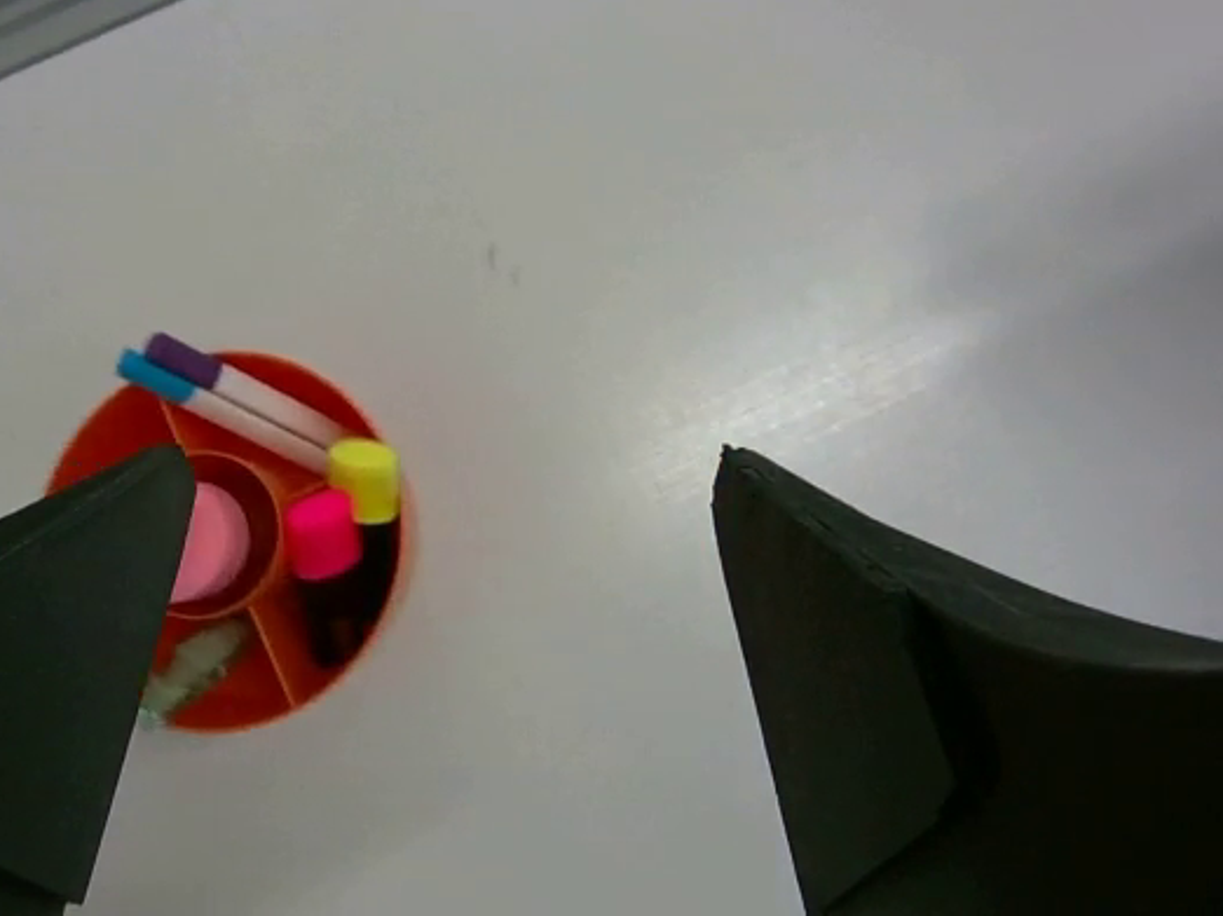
<question>Is the pink cap @ (322, 535) too wide to fit between the fingers when they open to 1 cm? Return a boolean.</question>
<answer>True</answer>
<question>Say right or left: which way should the pink cap @ (322, 535) move to be centred horizontally in this photo?</question>
<answer>Right.</answer>
<question>From this view, does the yellow cap @ (364, 465) appear wider than 5 cm? Return a boolean.</question>
<answer>False</answer>
<question>To move the pink cap @ (322, 535) onto the spot where the yellow cap @ (364, 465) is, which way and how far in camera left/right, up/down and forward/back? Report lengths in cm.</question>
<answer>1.6 cm to the right, 2.7 cm up, 0.3 cm back.</answer>
